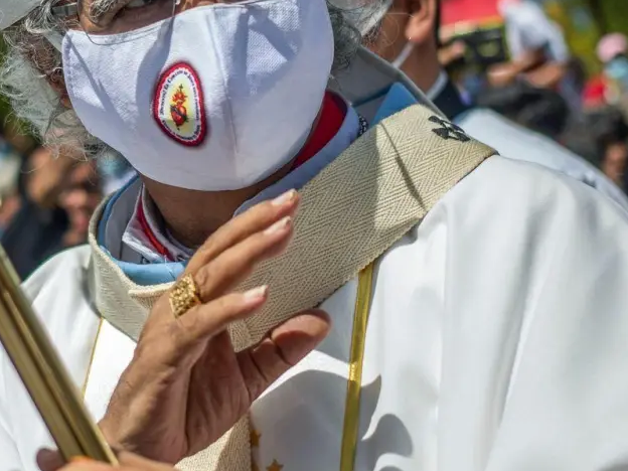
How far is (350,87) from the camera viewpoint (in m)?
2.33

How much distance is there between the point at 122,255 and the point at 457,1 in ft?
18.1

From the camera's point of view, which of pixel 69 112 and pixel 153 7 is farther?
pixel 69 112

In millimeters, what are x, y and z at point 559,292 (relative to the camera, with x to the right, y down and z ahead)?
(292, 67, 1697)

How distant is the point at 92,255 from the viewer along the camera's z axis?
2.10 metres

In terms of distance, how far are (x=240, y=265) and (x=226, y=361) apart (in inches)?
9.1

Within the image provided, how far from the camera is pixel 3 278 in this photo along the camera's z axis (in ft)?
4.31

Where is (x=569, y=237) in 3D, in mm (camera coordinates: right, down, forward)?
(312, 1, 1735)

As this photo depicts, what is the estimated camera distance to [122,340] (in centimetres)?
207

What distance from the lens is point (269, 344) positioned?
1.71 meters

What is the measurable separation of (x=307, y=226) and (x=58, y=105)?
504mm

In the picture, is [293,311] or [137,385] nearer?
[137,385]

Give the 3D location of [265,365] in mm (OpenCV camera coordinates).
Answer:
(-61, 160, 1714)

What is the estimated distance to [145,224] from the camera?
2.13 metres

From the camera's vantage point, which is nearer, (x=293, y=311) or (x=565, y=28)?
(x=293, y=311)

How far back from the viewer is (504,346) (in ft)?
5.60

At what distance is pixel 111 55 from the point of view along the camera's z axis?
1807 millimetres

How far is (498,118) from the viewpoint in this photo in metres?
3.47

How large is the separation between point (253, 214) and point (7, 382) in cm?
75

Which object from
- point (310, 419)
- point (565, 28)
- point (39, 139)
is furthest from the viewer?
point (565, 28)

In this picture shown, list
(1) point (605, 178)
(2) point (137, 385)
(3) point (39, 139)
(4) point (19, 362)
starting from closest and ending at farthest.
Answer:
1. (4) point (19, 362)
2. (2) point (137, 385)
3. (3) point (39, 139)
4. (1) point (605, 178)

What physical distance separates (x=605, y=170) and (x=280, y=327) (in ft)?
17.1

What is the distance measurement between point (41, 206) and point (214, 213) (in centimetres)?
382
